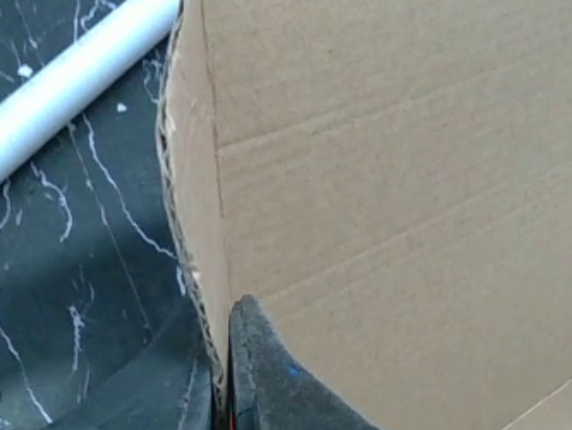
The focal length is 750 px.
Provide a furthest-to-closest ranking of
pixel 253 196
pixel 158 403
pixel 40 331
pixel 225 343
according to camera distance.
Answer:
pixel 40 331, pixel 253 196, pixel 225 343, pixel 158 403

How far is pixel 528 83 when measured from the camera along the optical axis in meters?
0.204

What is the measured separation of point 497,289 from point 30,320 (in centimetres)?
18.7

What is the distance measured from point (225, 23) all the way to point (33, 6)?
0.875ft

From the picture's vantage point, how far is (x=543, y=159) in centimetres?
22.3

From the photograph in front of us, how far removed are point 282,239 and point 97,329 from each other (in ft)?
0.565

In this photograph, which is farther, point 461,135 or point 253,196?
point 461,135

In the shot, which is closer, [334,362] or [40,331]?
[334,362]

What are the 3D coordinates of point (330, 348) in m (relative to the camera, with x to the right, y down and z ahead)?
(0.011, 0.034, 0.192)

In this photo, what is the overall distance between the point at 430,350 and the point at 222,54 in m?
0.122

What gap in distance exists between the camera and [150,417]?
0.083 m

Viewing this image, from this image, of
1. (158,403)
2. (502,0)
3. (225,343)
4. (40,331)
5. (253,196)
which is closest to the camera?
(158,403)

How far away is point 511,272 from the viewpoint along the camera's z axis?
23.5cm

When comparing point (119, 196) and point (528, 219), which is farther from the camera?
point (119, 196)

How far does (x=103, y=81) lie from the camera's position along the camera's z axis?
1.115ft

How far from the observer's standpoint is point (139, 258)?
13.02 inches

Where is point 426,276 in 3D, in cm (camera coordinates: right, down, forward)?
(3.8, 1.7, 20.7)

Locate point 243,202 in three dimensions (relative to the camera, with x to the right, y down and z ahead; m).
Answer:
(-0.009, -0.003, 0.154)

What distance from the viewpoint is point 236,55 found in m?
0.140

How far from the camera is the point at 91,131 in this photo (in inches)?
13.70

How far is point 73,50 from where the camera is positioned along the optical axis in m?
0.333

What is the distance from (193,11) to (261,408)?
0.072 m
